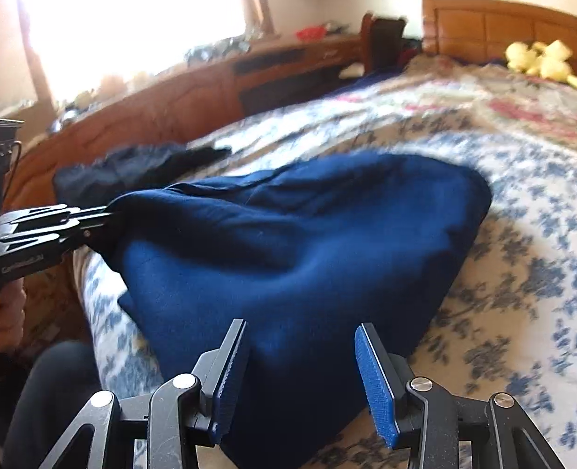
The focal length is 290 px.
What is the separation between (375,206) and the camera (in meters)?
0.22

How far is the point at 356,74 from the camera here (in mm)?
1444

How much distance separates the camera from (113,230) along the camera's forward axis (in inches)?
7.76

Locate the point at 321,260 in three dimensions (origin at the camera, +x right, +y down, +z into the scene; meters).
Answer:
(0.019, 0.015, 0.169)

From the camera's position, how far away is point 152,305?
15.1 centimetres

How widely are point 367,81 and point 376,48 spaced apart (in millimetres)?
262

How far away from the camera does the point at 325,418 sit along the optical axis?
0.11 m

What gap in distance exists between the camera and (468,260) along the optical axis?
234 mm

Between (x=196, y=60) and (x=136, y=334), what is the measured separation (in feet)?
4.39

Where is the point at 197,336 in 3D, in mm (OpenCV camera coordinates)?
(-46, 50, 132)

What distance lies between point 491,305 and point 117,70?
149.3 centimetres

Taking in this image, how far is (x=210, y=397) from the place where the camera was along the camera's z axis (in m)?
0.07

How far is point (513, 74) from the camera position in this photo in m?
0.91

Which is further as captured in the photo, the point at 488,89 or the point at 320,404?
the point at 488,89

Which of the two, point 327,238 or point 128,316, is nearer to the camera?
point 327,238

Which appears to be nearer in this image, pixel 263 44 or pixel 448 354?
pixel 448 354

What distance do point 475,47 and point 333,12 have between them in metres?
1.14

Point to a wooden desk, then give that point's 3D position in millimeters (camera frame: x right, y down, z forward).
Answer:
[216,84], at (-321, -666, 1127)
